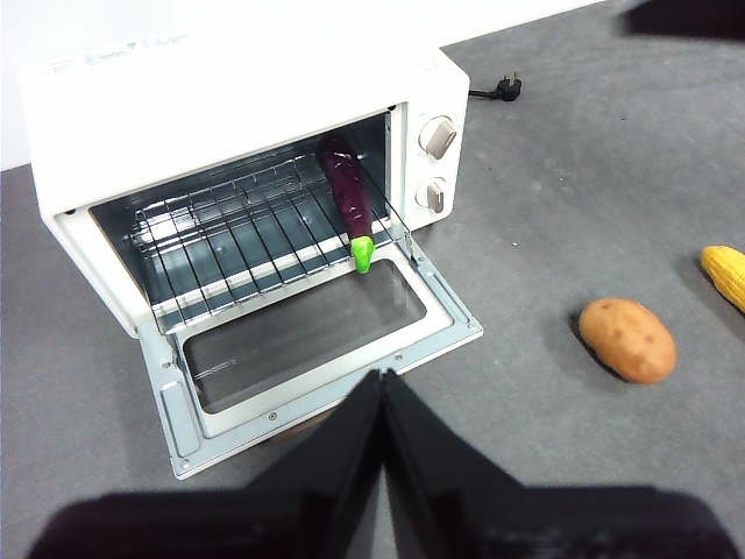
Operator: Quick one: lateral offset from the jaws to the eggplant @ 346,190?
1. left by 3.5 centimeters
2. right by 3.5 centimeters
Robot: 1
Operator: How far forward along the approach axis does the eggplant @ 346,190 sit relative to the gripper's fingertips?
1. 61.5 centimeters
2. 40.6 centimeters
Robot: 2
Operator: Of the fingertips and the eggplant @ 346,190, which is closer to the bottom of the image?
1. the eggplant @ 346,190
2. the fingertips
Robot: 2
